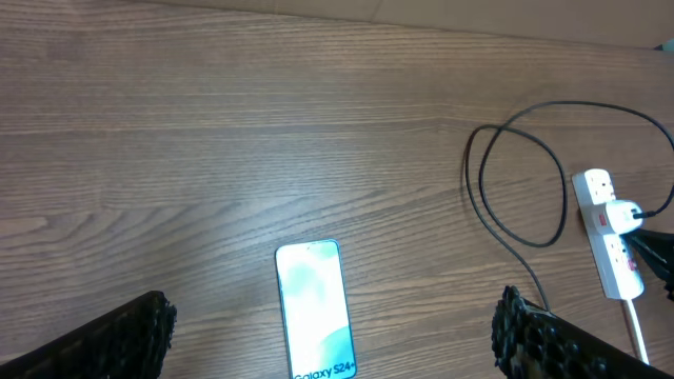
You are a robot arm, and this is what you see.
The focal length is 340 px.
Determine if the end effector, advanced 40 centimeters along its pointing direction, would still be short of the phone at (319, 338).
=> no
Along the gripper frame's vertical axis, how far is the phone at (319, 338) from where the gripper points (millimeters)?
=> down 250
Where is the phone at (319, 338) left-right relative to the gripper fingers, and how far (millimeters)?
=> left 20
